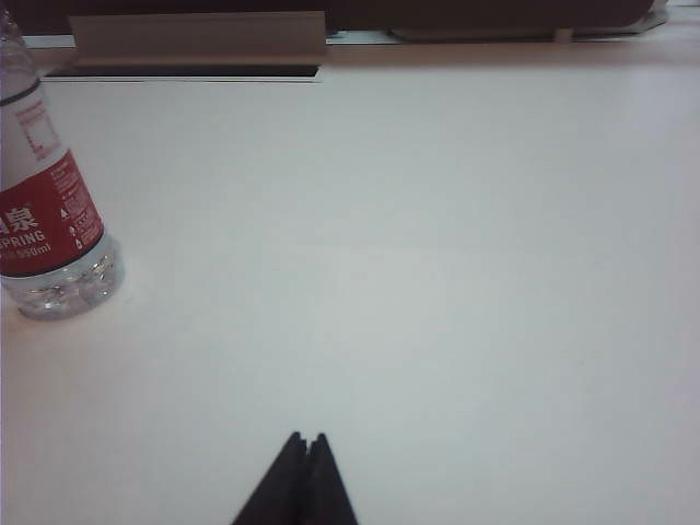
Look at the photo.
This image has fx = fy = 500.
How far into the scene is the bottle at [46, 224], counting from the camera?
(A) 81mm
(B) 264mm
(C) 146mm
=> (B)
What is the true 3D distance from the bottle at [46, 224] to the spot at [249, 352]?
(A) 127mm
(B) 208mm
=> (A)
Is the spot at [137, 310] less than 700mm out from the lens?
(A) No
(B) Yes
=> (B)
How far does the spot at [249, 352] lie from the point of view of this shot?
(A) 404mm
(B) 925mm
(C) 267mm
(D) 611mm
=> (C)
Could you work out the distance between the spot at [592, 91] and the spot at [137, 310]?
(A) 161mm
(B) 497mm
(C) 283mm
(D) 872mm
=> (B)
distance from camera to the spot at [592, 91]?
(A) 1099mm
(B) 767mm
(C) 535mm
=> (C)
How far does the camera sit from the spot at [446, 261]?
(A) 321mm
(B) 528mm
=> (A)
